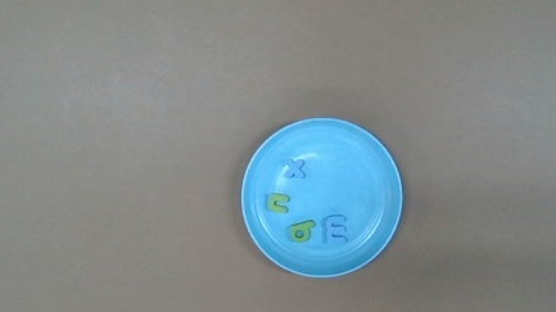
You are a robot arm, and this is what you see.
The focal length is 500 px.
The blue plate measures 20cm across.
